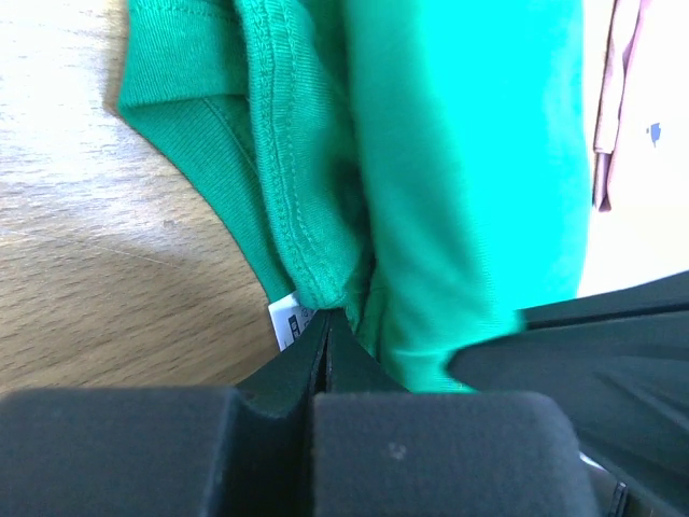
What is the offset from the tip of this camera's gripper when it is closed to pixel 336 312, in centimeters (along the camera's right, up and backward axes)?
(0.2, 0.1, 1.6)

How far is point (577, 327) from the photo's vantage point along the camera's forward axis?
95mm

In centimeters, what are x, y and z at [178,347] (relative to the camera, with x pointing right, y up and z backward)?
(-4.6, -2.3, -11.5)

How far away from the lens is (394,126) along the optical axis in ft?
0.345

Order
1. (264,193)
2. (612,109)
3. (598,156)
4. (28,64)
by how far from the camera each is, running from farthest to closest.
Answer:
(598,156) → (612,109) → (264,193) → (28,64)

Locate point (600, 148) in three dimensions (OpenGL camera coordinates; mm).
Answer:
(231, 107, -382)

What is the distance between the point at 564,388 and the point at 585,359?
11mm

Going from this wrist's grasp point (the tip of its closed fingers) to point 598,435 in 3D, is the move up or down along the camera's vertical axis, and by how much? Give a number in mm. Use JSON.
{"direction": "down", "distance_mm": 25}

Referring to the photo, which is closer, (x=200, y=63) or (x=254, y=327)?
(x=200, y=63)

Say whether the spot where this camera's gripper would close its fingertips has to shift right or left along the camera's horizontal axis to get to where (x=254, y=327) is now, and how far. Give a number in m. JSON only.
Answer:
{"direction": "left", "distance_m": 0.023}

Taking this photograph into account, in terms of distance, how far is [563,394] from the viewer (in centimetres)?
9.7

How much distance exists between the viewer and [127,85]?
0.089 meters

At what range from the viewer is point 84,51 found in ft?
0.284

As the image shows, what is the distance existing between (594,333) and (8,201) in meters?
0.124

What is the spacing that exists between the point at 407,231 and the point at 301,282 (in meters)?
0.038

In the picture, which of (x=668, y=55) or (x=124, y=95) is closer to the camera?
(x=124, y=95)

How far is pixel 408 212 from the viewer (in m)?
0.108

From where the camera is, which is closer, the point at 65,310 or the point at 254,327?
the point at 65,310

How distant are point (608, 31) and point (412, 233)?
1.214ft

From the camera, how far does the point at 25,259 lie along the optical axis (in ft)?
0.281

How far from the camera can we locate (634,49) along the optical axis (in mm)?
356

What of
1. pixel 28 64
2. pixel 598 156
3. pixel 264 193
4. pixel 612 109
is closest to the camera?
pixel 28 64

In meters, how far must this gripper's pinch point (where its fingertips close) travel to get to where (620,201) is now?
0.401

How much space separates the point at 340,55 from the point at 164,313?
0.085m

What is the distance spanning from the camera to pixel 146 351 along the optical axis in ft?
0.356

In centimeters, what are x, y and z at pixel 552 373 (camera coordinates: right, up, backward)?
(4.7, -2.5, -9.5)
